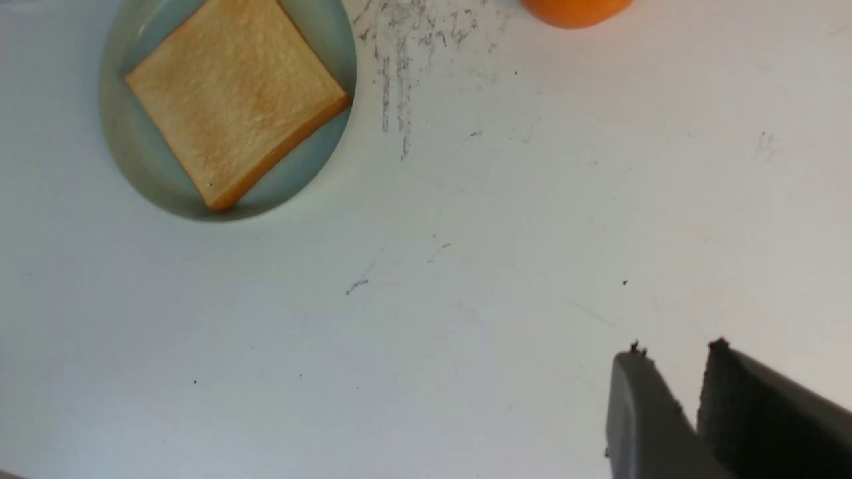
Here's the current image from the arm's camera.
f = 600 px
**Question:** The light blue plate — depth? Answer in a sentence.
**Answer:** The depth is 417 millimetres.

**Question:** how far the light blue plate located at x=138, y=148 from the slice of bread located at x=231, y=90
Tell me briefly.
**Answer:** Looks like 86 millimetres.

